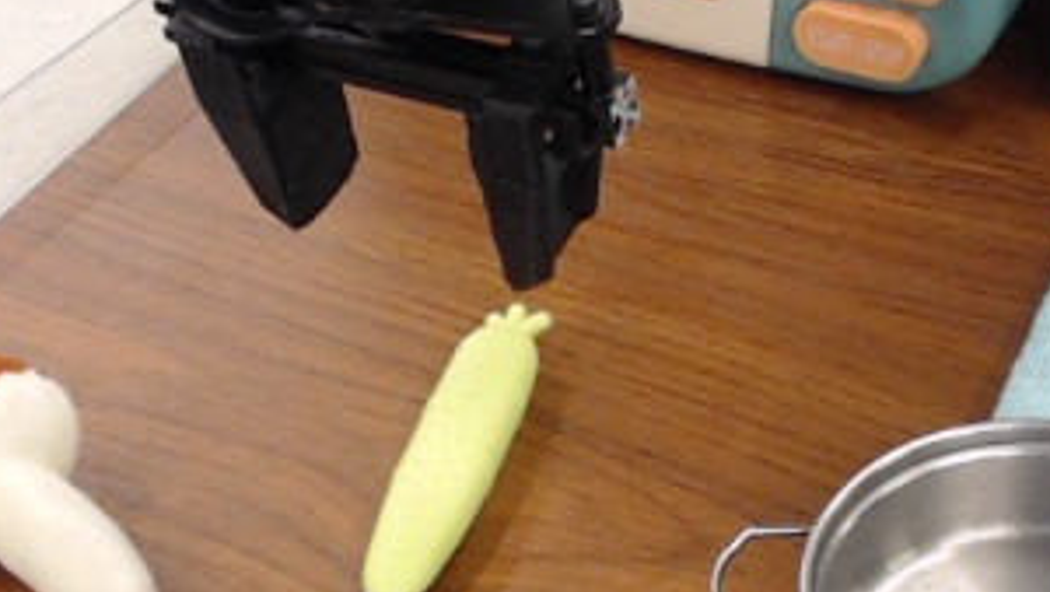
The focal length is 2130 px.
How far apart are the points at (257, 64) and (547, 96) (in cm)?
6.4
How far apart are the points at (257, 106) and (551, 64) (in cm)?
6.9
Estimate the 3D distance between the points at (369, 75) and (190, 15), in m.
0.036
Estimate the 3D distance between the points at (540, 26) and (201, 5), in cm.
7.8
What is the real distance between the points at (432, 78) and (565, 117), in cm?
2.8
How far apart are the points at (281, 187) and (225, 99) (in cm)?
2.4
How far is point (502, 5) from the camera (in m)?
0.379
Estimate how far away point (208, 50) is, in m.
0.407
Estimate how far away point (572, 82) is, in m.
0.392
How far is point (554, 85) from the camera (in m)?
0.386
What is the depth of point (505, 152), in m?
0.393
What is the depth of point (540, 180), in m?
0.396
